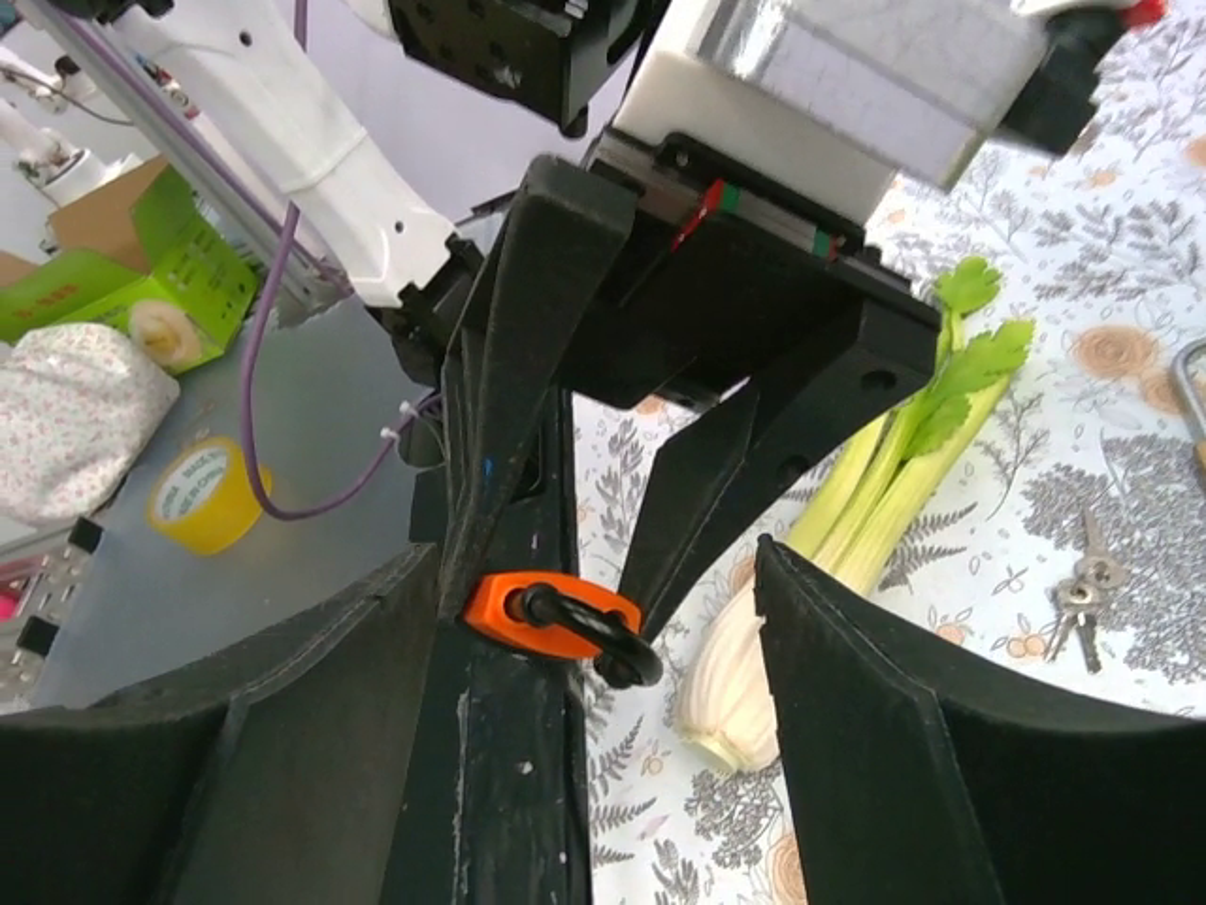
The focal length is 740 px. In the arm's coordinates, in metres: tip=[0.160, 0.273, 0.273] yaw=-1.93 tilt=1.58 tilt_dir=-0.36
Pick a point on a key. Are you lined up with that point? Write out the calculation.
Key: pixel (1095, 566)
Where the gripper would land, going straight down: (812, 849)
Gap right in the picture ≈ 0.156 m
Gap up in the picture ≈ 0.109 m
Picture right, in the arm's axes = (cos(yaw), sin(yaw)) = (cos(-1.93), sin(-1.93)) = (-0.352, -0.936)
Picture up, in the arm's axes = (-sin(yaw), cos(yaw)) = (0.936, -0.352)
Move = gap right * picture right + gap up * picture up = 0.156 * (-0.352, -0.936) + 0.109 * (0.936, -0.352) = (0.047, -0.184) m
Target = tip + move = (0.160, 0.273) + (0.047, -0.184) = (0.207, 0.089) m
Distance to move = sqrt(0.047^2 + (-0.184)^2) = 0.190 m
Lined up (within 0.02 m)? 0.190 >= 0.02, so no
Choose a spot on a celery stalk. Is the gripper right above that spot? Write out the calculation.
Celery stalk: pixel (811, 528)
Where the gripper would land, going straight down: (812, 849)
Gap right in the picture ≈ 0.030 m
Gap up in the picture ≈ 0.145 m
Picture right, in the arm's axes = (cos(yaw), sin(yaw)) = (cos(-1.93), sin(-1.93)) = (-0.352, -0.936)
Picture up, in the arm's axes = (-sin(yaw), cos(yaw)) = (0.936, -0.352)
Move = gap right * picture right + gap up * picture up = 0.030 * (-0.352, -0.936) + 0.145 * (0.936, -0.352) = (0.125, -0.079) m
Target = tip + move = (0.160, 0.273) + (0.125, -0.079) = (0.285, 0.194) m
Distance to move = sqrt(0.125^2 + (-0.079)^2) = 0.148 m
Lined up (within 0.02 m)? 0.148 >= 0.02, so no
